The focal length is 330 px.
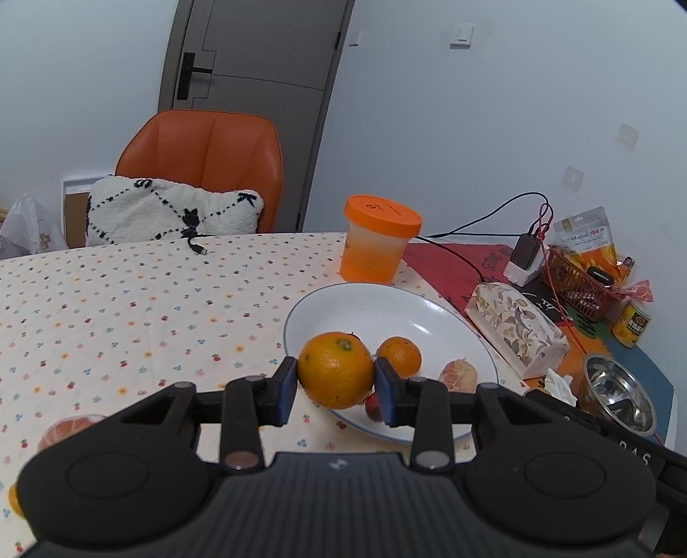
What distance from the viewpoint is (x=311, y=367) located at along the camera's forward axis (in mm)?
137

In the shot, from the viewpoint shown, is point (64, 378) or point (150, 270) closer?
point (64, 378)

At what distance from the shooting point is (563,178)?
667 mm

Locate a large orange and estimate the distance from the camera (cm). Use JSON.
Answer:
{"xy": [335, 370], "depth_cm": 13.3}

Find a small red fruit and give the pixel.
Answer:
[373, 407]

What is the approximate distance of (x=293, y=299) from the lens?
369mm

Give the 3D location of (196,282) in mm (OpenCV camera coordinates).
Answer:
(-170, 4, 353)

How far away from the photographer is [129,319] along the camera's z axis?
0.898 feet

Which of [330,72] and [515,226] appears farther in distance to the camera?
[330,72]

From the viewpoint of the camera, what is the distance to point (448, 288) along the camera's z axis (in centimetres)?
48.7

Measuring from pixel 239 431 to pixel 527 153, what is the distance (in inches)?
36.97

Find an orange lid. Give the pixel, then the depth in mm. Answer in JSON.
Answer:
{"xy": [383, 214], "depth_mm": 383}

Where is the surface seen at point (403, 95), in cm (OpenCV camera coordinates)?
(23.6, -71.7, 111.5)

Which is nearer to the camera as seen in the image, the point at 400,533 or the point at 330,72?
the point at 400,533

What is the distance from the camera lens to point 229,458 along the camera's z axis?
5.9cm

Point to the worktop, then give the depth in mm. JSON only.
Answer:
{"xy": [144, 301], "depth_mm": 301}

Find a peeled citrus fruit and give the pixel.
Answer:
(69, 426)

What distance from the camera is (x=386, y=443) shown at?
9.15 inches

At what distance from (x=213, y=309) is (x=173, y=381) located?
0.349 feet

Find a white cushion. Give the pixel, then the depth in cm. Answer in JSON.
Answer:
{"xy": [170, 214], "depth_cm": 67.8}

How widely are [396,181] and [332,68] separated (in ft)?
2.638

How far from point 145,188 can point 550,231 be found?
0.976 m

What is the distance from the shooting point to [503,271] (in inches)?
24.51
